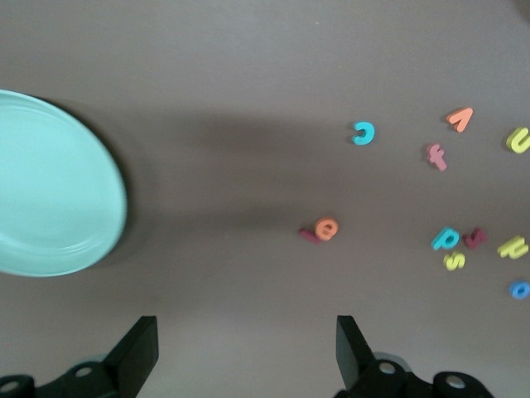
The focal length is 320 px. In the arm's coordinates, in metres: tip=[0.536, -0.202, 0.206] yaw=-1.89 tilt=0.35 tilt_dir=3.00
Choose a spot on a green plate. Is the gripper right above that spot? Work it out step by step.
Green plate: pixel (63, 199)
Spot straight below the gripper: (244, 178)
Gap right in the picture ~ -0.196 m
Gap up in the picture ~ -0.012 m
Picture right, in the arm's axes = (cos(yaw), sin(yaw)) = (cos(-1.89), sin(-1.89)) = (-0.314, -0.949)
Picture up, in the arm's axes = (-sin(yaw), cos(yaw)) = (0.949, -0.314)
Move = gap right * picture right + gap up * picture up = -0.196 * (-0.314, -0.949) + (-0.012) * (0.949, -0.314) = (0.050, 0.190) m
New position = tip + move = (0.536, -0.202) + (0.050, 0.190) = (0.586, -0.012) m
Length of the move = sqrt(0.050**2 + 0.190**2) = 0.196 m
Lined up (within 0.02 m)? 0.196 >= 0.02, so no
